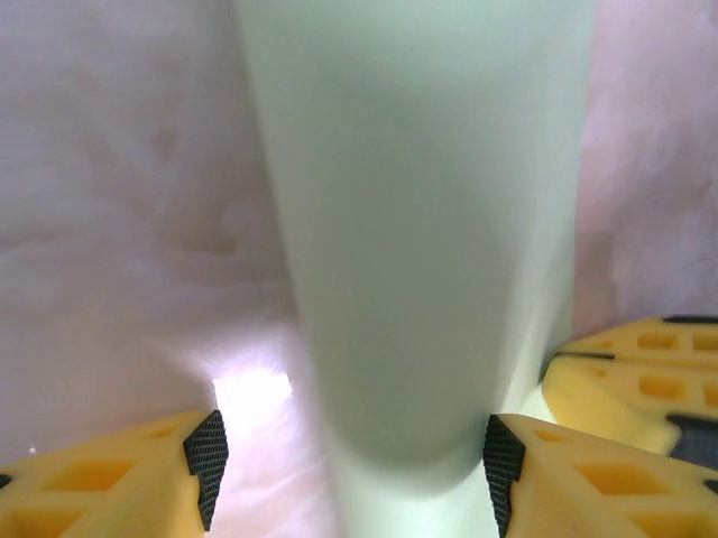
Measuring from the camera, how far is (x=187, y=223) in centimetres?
8.2

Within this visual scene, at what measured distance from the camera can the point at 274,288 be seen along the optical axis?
0.093m

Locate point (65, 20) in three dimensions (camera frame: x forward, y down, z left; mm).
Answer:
(66, -38, 43)

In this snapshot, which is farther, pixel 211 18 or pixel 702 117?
pixel 702 117

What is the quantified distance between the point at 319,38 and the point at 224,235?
0.134 feet

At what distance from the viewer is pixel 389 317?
107mm

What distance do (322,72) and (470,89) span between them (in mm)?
35

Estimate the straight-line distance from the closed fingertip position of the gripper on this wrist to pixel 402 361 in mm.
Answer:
25

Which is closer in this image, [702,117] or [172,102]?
[172,102]

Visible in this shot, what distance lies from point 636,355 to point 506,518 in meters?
0.068

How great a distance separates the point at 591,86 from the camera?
0.362ft

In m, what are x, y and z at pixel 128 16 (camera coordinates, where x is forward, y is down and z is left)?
(0.068, -0.040, 0.035)

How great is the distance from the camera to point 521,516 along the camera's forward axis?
3.00 inches

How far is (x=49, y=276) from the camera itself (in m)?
0.075

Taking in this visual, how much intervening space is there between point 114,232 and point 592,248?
124 mm

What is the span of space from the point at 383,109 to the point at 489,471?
3.09 inches

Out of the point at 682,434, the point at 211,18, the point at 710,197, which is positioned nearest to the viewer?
the point at 211,18

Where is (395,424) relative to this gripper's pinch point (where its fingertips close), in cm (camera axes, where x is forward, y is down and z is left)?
(2.5, 0.7, -1.1)

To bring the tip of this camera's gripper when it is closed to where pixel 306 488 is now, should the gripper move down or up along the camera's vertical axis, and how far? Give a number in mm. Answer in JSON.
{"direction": "down", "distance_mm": 21}

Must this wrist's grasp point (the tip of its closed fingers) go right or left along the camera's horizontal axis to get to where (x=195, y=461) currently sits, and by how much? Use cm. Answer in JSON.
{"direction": "left", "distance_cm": 2.9}

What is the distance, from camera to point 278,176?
0.086 meters

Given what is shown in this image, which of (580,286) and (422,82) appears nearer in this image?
(422,82)

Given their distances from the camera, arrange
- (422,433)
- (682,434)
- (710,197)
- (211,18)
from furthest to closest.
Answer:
1. (710,197)
2. (422,433)
3. (682,434)
4. (211,18)

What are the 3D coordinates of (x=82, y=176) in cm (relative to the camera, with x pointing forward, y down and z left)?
(7.3, -1.6, 4.5)

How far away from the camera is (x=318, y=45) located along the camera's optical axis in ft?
0.266

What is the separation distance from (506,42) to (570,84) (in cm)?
2.3

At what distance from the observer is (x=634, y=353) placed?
4.88 inches
